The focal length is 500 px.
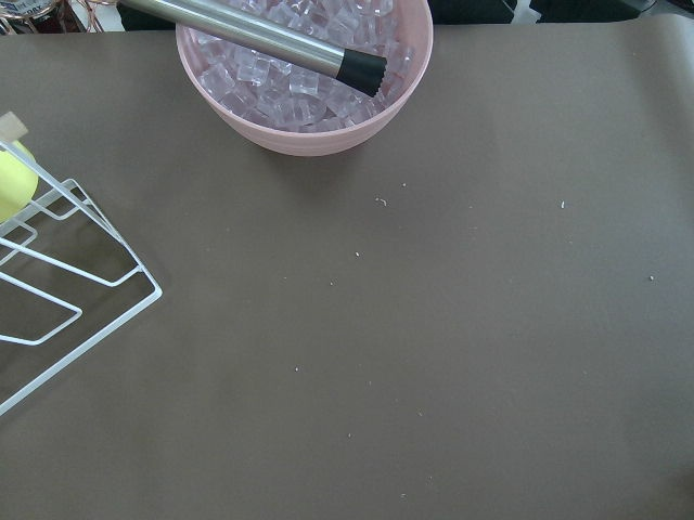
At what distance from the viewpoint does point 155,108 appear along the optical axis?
467mm

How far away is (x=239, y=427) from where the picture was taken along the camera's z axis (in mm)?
391

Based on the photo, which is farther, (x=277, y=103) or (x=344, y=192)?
(x=344, y=192)

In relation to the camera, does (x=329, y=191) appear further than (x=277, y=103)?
Yes

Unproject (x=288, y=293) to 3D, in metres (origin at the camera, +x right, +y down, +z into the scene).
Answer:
(-0.049, 0.025, 0.424)

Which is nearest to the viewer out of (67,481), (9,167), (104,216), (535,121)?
(9,167)

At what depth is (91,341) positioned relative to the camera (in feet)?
1.32

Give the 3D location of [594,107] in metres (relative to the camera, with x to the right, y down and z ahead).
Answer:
(0.243, -0.153, 0.494)

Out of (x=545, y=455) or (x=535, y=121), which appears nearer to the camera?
(x=545, y=455)

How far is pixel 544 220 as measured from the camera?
0.46m

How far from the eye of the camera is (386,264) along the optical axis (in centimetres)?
43.6

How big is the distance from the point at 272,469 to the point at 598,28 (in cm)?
53.0

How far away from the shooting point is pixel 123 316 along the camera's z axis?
40.6 cm

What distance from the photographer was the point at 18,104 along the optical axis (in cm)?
46.0

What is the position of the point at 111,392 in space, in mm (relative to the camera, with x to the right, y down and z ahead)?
(-184, 101, 393)

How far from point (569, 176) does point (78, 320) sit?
448 millimetres

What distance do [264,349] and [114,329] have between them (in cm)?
12.1

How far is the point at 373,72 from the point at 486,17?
22.2cm

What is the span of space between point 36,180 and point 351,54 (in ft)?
0.82

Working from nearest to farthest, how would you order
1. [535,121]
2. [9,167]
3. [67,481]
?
1. [9,167]
2. [67,481]
3. [535,121]

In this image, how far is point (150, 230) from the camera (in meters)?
0.43

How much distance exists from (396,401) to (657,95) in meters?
0.40

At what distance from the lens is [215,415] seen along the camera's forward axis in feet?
1.29
